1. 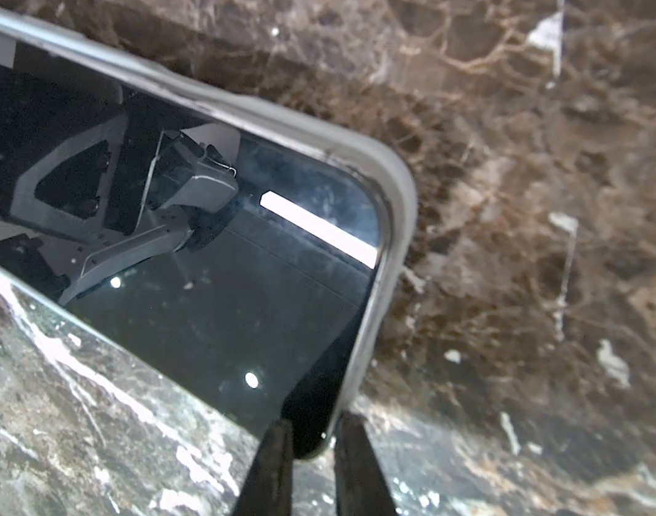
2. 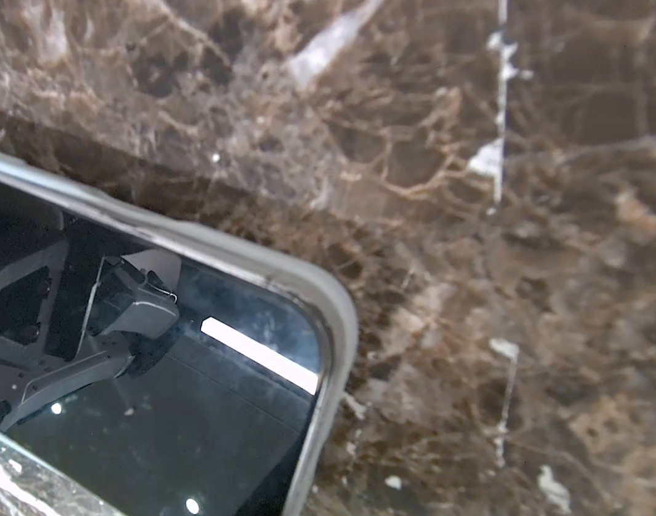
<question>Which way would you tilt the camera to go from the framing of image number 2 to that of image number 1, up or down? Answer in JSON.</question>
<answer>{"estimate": "down"}</answer>
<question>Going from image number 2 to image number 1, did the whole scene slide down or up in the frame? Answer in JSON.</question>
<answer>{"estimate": "up"}</answer>
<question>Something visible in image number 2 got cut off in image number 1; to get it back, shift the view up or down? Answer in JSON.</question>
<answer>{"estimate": "up"}</answer>
